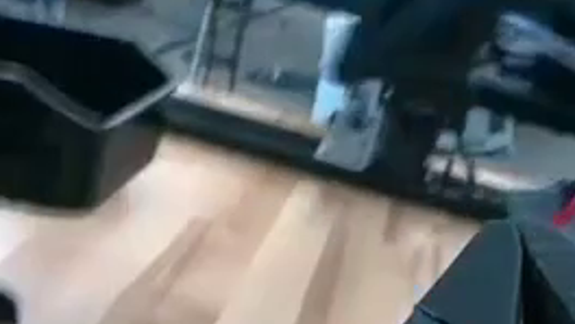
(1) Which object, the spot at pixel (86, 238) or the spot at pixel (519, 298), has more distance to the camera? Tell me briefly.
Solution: The spot at pixel (86, 238) is further away.
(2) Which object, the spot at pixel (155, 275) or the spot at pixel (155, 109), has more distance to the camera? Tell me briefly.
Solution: The spot at pixel (155, 275) is further away.
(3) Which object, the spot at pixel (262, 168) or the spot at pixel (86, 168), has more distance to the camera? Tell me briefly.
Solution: The spot at pixel (262, 168) is further away.
